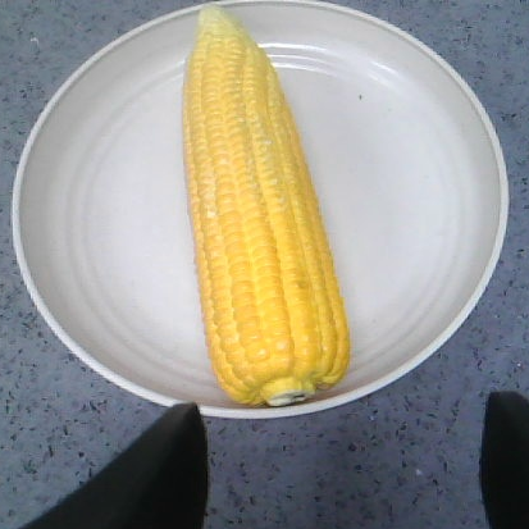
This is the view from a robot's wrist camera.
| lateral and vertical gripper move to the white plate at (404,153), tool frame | 3.0 cm right, 2.1 cm up |
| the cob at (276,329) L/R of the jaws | left |
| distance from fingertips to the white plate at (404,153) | 18.7 cm |
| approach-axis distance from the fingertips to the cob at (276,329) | 7.9 cm |
